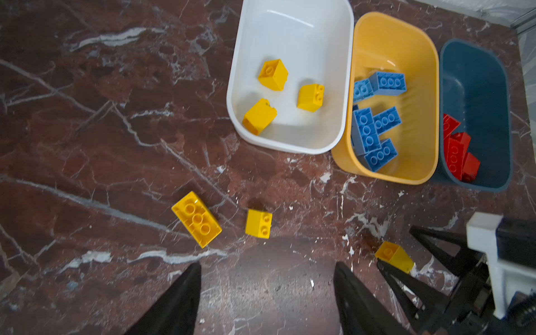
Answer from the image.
The short yellow lego located at x=259, y=219 to the yellow tub located at x=393, y=47, how far in cm? Number only. Answer: 37.1
Which is the far one, the long yellow lego located at x=389, y=253 or the short yellow lego located at x=259, y=219? Answer: long yellow lego
With the gripper opened to 7 cm, will the short yellow lego located at x=259, y=219 fit between the fingers? Answer: yep
what depth is the yellow tub at
(Unit: cm) Number only. Answer: 34.1
